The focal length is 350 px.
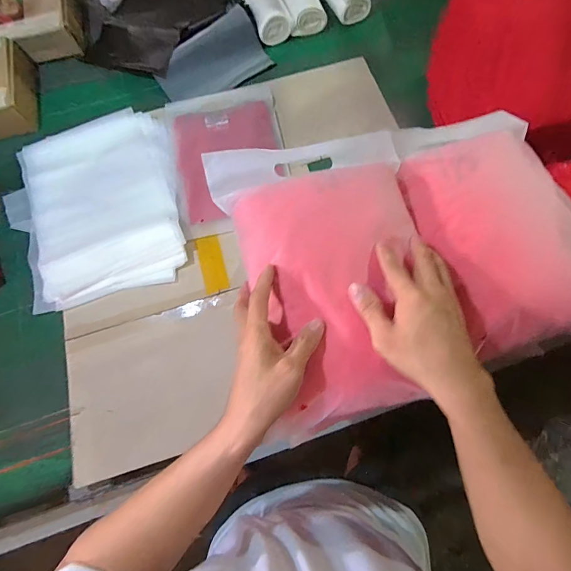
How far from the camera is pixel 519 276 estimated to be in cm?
34.5

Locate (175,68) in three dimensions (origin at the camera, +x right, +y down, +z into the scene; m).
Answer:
(-0.261, -0.529, 0.910)

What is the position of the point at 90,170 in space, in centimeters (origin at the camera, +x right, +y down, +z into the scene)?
(-40.4, -24.2, 80.0)

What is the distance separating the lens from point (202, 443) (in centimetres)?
32.9

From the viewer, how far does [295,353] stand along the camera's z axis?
0.315 meters

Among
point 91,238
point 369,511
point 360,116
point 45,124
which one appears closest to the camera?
point 369,511

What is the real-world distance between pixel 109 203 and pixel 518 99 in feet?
2.544

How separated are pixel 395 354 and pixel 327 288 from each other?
0.095 metres

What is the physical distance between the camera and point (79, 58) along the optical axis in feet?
3.415

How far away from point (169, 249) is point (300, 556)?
1.818ft

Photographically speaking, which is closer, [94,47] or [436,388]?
[436,388]

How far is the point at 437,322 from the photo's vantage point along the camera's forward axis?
295 millimetres

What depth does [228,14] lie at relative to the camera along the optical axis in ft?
2.890

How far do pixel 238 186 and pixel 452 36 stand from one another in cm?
53.4

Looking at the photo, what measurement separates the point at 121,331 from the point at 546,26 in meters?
0.879

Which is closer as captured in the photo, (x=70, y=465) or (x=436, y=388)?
(x=436, y=388)

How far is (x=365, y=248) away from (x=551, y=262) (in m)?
0.193

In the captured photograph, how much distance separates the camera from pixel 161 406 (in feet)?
2.213

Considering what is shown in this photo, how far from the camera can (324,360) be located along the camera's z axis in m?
0.333

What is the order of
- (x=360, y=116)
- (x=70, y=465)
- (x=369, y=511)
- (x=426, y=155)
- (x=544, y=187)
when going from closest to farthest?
(x=544, y=187) → (x=426, y=155) → (x=369, y=511) → (x=70, y=465) → (x=360, y=116)

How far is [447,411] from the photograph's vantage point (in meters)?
0.294

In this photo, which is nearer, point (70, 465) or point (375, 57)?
point (70, 465)

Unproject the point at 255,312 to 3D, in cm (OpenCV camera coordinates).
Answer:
(-2.5, 2.6, 33.2)
